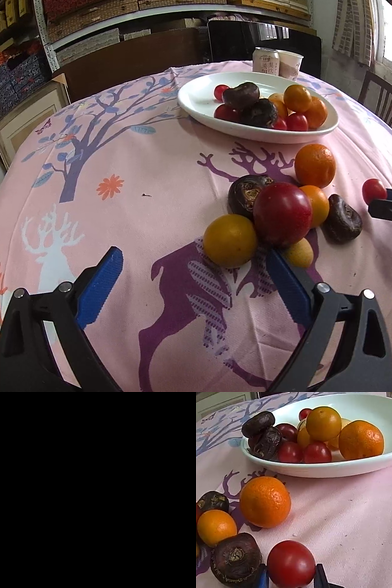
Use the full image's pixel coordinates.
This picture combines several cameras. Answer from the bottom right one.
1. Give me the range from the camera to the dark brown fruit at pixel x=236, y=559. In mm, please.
About 143 millimetres
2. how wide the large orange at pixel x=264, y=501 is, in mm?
About 45 millimetres
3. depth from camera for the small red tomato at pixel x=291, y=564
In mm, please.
About 109 millimetres
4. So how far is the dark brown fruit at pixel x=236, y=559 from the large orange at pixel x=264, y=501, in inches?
About 2 inches
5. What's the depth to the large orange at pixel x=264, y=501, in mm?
About 156 millimetres
